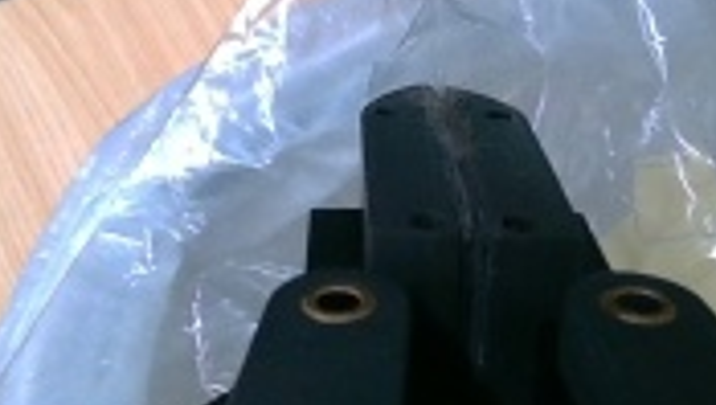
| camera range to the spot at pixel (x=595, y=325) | 0.07 meters. |
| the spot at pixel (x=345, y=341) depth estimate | 0.07 meters. |
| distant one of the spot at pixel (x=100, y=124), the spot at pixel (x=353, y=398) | The spot at pixel (x=100, y=124). |
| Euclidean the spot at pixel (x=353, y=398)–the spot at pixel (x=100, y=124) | 0.42 meters. |
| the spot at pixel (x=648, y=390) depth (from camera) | 0.07 meters. |
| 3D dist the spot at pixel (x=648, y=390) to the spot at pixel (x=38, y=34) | 0.49 meters. |
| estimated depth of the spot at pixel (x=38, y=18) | 0.50 meters. |
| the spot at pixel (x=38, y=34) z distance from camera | 0.50 meters. |
